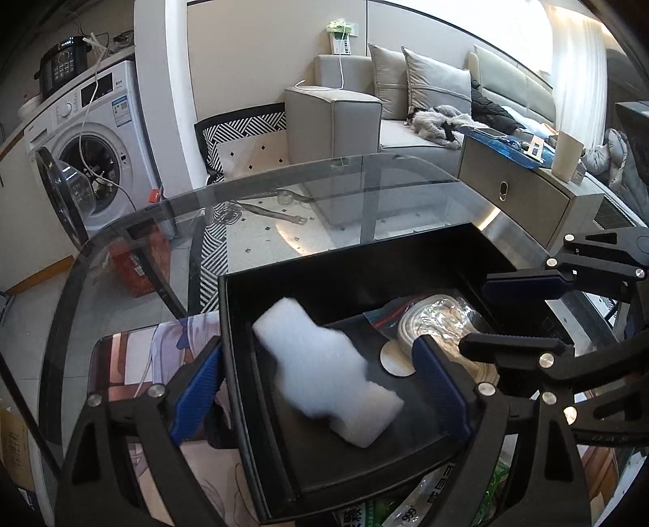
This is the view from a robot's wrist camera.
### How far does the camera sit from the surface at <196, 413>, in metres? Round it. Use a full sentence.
From where the picture was taken, the surface at <196, 413> is about 0.07 metres away.

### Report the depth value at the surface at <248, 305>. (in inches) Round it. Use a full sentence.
From where the picture was taken, the surface at <248, 305> is about 6 inches away.

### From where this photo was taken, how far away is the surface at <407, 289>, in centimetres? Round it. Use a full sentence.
The surface at <407, 289> has a depth from the camera of 18 centimetres.

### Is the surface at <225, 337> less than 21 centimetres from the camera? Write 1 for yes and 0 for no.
1

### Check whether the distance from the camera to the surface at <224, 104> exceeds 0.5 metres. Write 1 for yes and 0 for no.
1

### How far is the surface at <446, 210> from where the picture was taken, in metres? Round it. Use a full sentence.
The surface at <446, 210> appears at a camera distance of 0.35 metres.

